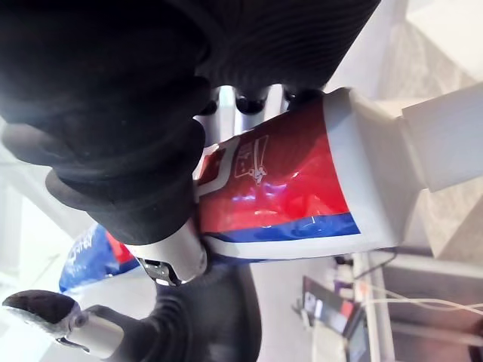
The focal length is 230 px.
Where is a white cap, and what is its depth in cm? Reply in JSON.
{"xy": [445, 124], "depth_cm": 6.5}
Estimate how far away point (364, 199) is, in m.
0.061
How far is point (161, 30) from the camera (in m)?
0.041
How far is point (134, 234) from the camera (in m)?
0.069
